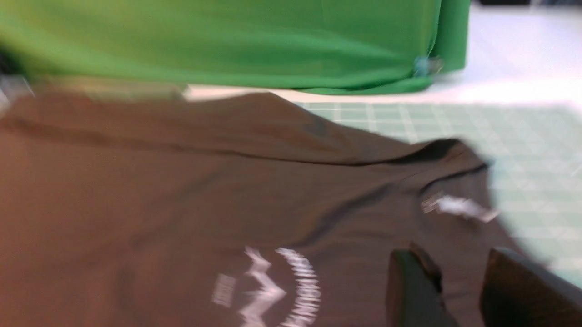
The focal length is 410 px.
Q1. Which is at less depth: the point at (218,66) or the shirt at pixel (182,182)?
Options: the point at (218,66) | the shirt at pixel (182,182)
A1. the shirt at pixel (182,182)

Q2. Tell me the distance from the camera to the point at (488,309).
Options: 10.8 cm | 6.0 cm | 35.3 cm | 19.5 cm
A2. 10.8 cm

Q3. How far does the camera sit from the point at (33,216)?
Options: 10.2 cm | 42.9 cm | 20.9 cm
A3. 42.9 cm

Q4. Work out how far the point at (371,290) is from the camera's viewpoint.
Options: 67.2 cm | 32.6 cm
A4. 32.6 cm

